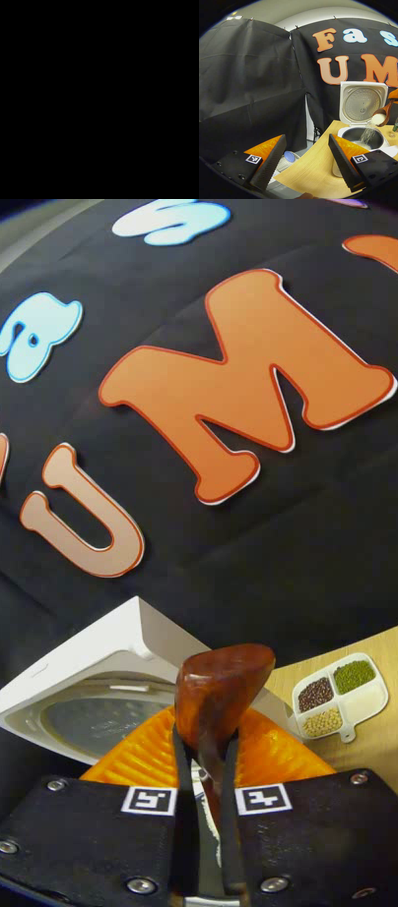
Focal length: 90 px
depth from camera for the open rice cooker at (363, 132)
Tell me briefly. 0.347 m.
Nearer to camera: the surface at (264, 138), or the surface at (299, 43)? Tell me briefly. The surface at (264, 138) is in front.
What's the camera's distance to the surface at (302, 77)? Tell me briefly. The depth is 1.054 m.
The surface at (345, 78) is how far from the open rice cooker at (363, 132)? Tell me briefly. Straight line: 0.573 m.
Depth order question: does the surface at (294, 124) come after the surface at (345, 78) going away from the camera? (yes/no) yes
